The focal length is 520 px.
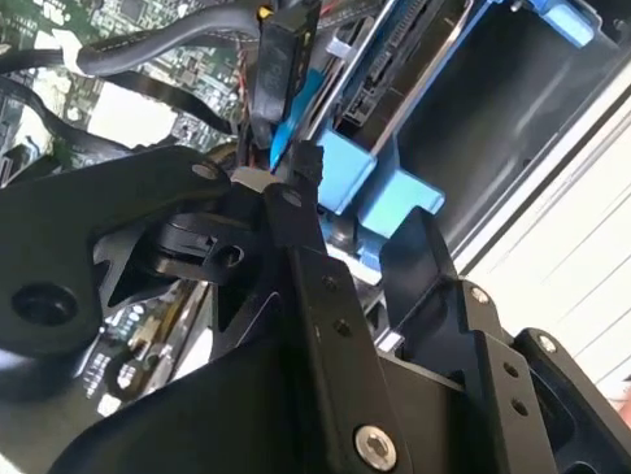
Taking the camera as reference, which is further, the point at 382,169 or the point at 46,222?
the point at 382,169

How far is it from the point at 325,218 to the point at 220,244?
9.3 centimetres

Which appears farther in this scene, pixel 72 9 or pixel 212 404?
pixel 72 9

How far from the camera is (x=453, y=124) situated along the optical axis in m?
0.251

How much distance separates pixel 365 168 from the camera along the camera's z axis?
0.590 ft

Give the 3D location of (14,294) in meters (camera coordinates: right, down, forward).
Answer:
(-0.037, 0.007, 0.064)

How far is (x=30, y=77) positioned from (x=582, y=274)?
404 mm

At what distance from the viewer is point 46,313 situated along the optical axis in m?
0.068

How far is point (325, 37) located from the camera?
21.8 cm

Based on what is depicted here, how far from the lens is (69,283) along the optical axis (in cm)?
6.9

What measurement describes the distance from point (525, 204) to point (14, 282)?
0.153 metres

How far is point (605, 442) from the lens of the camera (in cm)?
9.1

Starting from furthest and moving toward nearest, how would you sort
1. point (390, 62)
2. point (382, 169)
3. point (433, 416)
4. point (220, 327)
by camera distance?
point (382, 169)
point (390, 62)
point (220, 327)
point (433, 416)

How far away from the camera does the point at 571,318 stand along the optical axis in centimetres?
41.0

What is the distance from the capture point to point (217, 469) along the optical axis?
6.1 centimetres

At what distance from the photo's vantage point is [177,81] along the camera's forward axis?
0.306 meters

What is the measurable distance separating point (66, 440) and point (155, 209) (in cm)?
3.9

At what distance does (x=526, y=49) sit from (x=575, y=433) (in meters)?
0.177

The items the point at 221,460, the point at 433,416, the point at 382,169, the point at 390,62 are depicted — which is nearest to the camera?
the point at 221,460

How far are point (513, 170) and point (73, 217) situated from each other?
0.506 feet

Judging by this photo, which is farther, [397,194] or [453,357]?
[397,194]

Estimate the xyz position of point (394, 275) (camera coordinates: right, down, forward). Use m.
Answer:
(0.022, 0.011, 0.144)

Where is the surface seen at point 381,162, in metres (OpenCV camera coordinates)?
(0.025, -0.028, 0.195)
